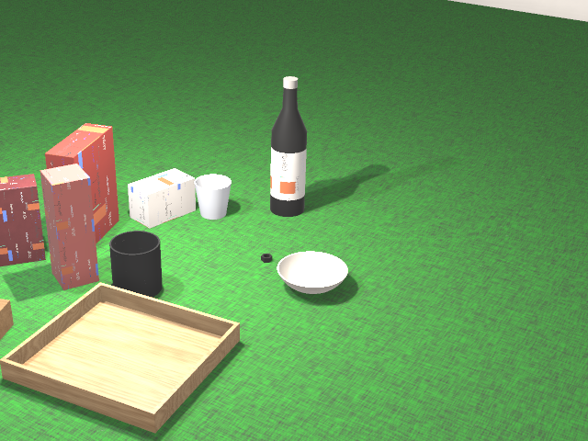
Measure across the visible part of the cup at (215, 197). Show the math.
Actual span ≈ 6.4 cm
Edge pixels: (197, 197), (228, 197)
Span in pixels = 228 - 197 = 31 px
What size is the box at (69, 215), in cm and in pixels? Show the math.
Actual span ≈ 22.6 cm
Edge pixels: (64, 167), (78, 286)
Span in pixels = √((78 - 64)² + (286 - 167)²) = 120 px
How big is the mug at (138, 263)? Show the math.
Actual span ≈ 8.7 cm
Edge pixels: (111, 265), (160, 263)
Span in pixels = √((160 - 111)² + (265 - 263)²) = 49 px
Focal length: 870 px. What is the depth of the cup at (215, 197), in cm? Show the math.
Depth = focal length × actual span / span in pixels = 870 × 6.4 / 31 = 179.6 cm
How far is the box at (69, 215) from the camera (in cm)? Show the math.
Depth = focal length × actual span / span in pixels = 870 × 22.6 / 120 = 163.8 cm
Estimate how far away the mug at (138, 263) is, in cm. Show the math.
Depth = focal length × actual span / span in pixels = 870 × 8.7 / 49 = 154.5 cm
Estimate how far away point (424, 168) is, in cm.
215.4
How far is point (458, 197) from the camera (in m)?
2.015
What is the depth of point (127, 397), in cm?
134.3
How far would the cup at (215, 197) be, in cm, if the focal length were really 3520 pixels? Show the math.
Depth = focal length × actual span / span in pixels = 3520 × 6.4 / 31 = 726.7 cm
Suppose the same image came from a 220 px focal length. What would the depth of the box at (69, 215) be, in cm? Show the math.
Depth = focal length × actual span / span in pixels = 220 × 22.6 / 120 = 41.4 cm
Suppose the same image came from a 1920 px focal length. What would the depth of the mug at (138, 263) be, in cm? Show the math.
Depth = focal length × actual span / span in pixels = 1920 × 8.7 / 49 = 340.9 cm
